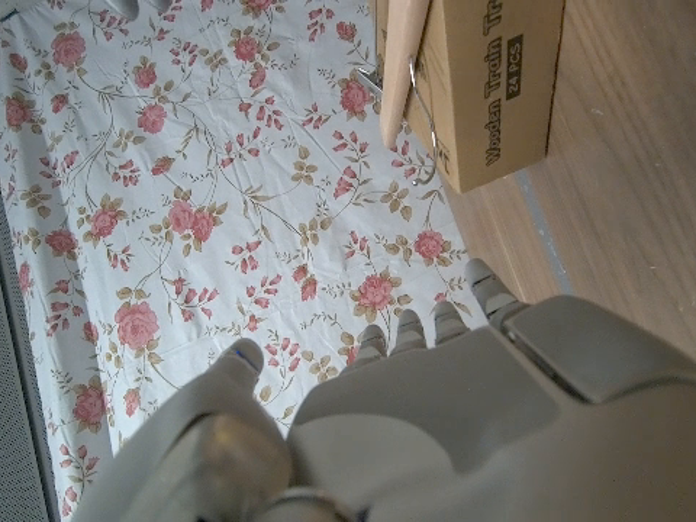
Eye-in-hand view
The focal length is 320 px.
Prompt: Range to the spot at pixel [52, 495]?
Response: Approximately 1.180 m

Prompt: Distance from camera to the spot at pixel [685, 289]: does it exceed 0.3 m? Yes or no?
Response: No

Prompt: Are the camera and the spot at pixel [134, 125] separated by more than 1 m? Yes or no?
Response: No

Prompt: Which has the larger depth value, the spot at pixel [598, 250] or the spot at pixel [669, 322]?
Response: The spot at pixel [598, 250]

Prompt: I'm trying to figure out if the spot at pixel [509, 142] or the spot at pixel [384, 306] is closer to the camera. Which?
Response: The spot at pixel [509, 142]

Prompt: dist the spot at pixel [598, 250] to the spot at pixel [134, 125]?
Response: Approximately 0.804 m

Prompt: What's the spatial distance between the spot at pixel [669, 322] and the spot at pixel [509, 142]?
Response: Approximately 0.132 m

